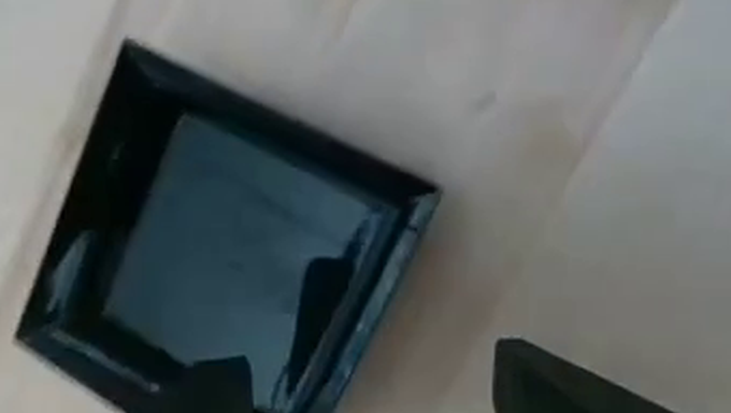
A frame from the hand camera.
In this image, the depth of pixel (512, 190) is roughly 118 mm.
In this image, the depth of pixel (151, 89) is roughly 131 mm.
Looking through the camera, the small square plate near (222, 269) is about 129 mm away.
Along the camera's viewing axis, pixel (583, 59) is 115 mm out.
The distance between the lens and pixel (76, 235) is 134 mm.
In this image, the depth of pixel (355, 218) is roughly 122 mm.
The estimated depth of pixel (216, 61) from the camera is 131 mm.
